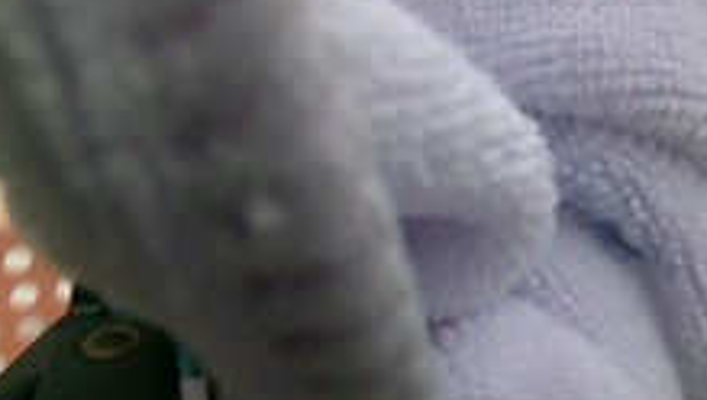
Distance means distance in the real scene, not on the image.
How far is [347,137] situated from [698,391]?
4.8cm

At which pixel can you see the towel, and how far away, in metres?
(540,169), 0.060 metres

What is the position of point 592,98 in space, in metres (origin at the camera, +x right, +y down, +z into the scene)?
(0.022, -0.009, 0.062)

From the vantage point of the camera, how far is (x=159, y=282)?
0.052 metres

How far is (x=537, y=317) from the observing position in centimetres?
6.3

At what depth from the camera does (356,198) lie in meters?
0.051

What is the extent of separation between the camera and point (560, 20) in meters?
0.063

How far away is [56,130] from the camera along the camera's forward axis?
0.158 ft

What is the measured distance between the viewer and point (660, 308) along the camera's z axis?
0.067 metres

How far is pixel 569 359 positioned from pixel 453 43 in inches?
1.19

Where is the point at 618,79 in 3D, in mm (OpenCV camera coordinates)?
(24, -11, 62)

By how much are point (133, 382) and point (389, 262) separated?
0.032 metres

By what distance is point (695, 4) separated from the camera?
64 millimetres

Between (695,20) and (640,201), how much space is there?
0.059 feet

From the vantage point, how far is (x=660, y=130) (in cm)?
6.3
